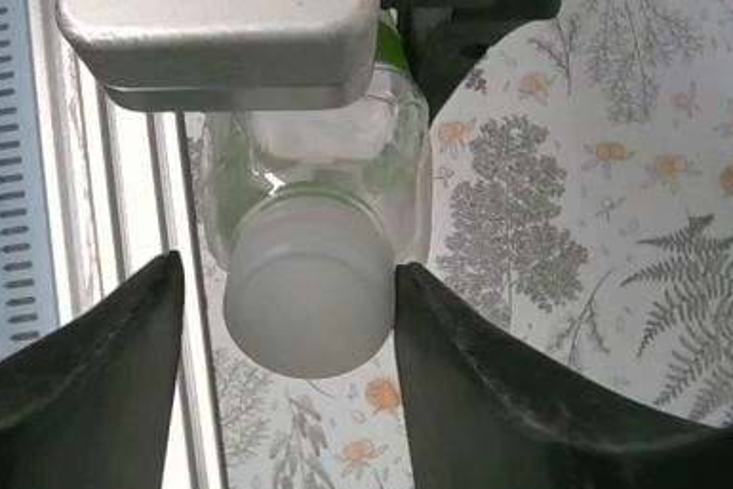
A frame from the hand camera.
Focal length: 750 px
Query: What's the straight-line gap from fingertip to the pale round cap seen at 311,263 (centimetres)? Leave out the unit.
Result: 1.5
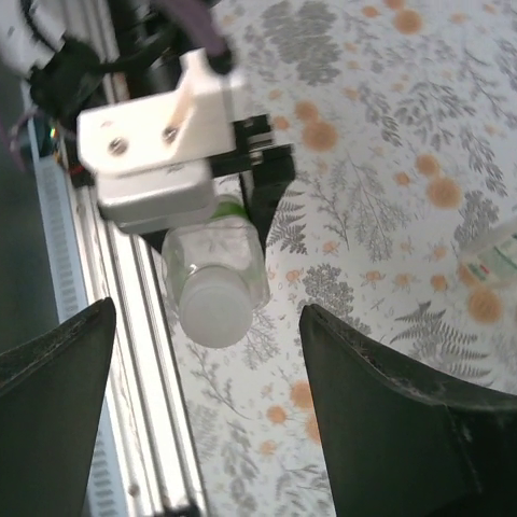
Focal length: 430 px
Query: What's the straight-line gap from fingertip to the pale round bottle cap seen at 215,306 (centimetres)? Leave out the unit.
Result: 3.7
